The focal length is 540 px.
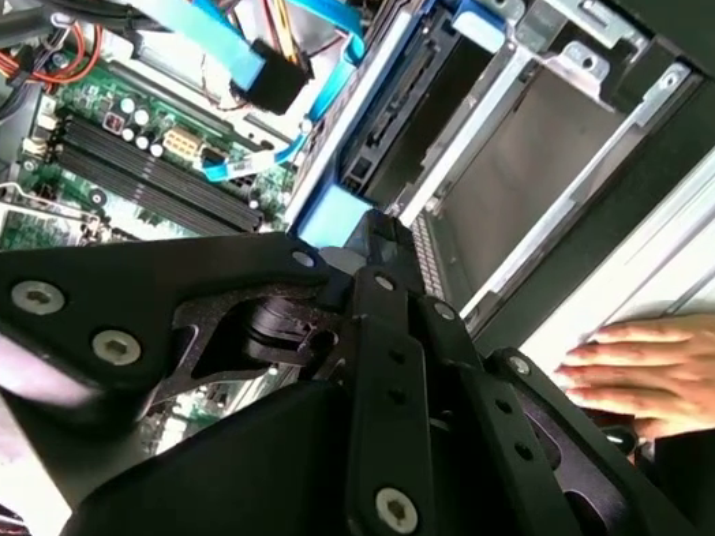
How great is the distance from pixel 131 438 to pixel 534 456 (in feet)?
0.201

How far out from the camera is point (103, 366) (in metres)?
0.066

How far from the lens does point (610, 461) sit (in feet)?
0.334

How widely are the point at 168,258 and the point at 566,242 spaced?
0.146m

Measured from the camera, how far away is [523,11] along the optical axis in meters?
0.170

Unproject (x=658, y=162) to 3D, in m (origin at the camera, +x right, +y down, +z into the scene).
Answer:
(0.098, -0.034, 0.177)

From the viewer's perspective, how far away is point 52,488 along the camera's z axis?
62mm

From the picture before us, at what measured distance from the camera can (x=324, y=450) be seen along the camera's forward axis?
77 mm

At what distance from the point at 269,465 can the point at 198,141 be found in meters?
0.290

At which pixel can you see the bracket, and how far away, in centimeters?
(330, 218), 20.6 centimeters

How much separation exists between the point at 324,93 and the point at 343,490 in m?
0.228

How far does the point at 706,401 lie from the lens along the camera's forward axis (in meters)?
0.384

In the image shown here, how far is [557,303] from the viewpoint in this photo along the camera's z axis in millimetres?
205

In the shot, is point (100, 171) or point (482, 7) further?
point (100, 171)

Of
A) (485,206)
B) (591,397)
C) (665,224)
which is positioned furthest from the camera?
(591,397)

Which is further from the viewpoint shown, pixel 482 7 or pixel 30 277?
pixel 482 7

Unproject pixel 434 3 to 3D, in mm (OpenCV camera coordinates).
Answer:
(25, -86, 178)

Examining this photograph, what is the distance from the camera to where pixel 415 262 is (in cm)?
14.7
